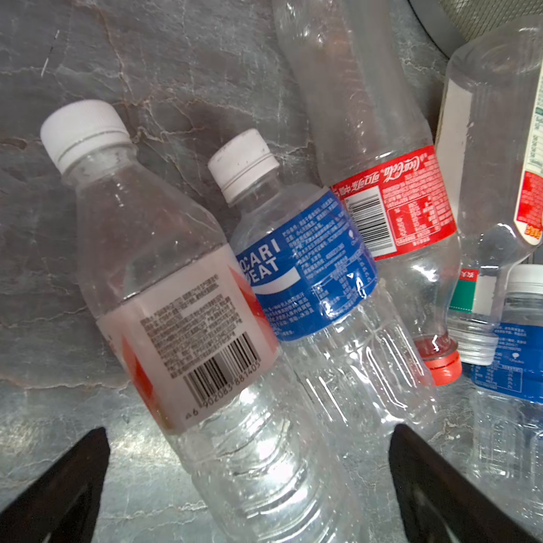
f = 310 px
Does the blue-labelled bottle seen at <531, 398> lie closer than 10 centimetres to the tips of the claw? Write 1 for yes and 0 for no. 0
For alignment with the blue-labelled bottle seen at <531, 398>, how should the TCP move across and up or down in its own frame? right: 18.8 centimetres; down: 7.4 centimetres
